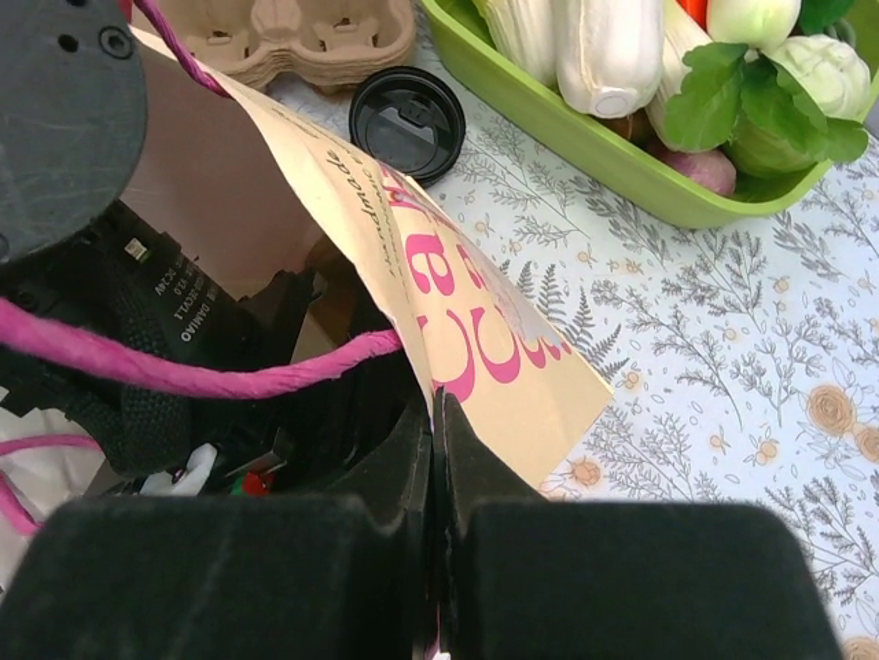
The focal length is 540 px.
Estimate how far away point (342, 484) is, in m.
0.086
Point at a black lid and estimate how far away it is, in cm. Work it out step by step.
Location: (407, 123)
Edge pixels: (357, 89), (460, 149)
Span in the image = √((460 − 357)² + (149 − 89)²) = 119 px
Actual span ≈ 9.3 cm
Depth = focal length × actual span ÷ span in the image = 540 × 9.3 ÷ 119 = 42.2 cm
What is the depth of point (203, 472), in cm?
13.9
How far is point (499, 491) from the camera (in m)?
0.082
